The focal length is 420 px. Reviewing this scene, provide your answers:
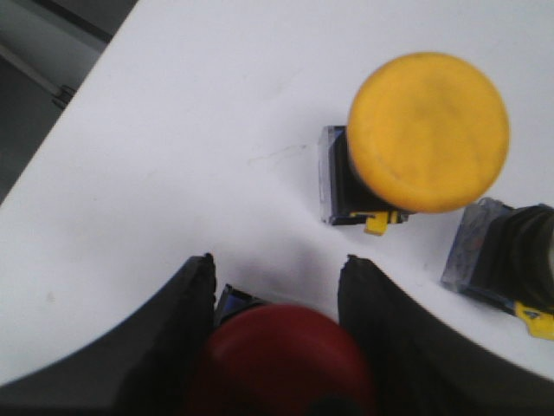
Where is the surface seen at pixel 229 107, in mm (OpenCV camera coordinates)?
(-20, -33, 173)

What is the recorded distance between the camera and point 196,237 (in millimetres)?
165

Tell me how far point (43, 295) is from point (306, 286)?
0.324 ft

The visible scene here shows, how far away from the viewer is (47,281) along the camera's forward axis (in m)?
0.160

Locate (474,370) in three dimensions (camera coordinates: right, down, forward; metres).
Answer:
(0.032, 0.029, 0.069)

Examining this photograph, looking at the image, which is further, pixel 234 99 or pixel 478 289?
pixel 234 99

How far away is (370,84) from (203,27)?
0.103m

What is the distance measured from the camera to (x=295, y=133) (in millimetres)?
173

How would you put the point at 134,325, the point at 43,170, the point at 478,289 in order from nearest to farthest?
the point at 134,325
the point at 478,289
the point at 43,170

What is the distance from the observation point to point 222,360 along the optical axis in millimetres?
93

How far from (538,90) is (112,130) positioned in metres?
0.178

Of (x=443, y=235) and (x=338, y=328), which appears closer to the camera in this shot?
(x=338, y=328)

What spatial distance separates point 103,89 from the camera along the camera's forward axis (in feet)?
0.563

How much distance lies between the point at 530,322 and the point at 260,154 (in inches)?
4.30

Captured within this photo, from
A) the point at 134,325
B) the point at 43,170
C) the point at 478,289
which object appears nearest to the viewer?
the point at 134,325

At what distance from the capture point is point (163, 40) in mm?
176

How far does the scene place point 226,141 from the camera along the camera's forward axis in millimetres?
171

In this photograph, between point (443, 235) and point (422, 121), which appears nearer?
point (422, 121)

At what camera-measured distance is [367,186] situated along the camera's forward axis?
10.5 centimetres

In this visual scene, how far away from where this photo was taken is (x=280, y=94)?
17.5 cm

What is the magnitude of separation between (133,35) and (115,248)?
3.41 inches

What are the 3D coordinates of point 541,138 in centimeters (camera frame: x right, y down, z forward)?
(11.1, -2.1, 18.0)

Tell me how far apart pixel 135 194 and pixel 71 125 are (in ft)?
0.124
